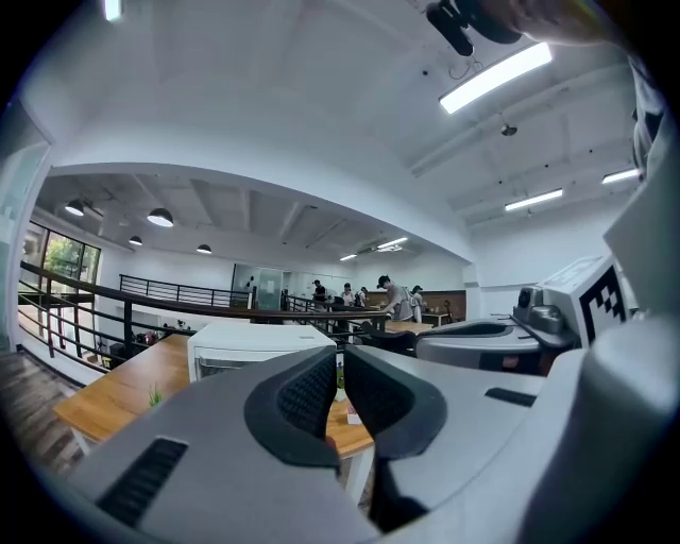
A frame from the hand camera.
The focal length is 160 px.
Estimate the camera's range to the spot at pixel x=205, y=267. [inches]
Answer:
177.2 inches
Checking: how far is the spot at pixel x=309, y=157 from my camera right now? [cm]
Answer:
153.8 centimetres
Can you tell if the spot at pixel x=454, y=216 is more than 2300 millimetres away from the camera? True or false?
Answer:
true
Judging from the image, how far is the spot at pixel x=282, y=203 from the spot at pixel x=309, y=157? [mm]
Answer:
2519 millimetres
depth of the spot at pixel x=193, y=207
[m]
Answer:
3.281 metres
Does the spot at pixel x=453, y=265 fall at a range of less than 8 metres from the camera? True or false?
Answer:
true
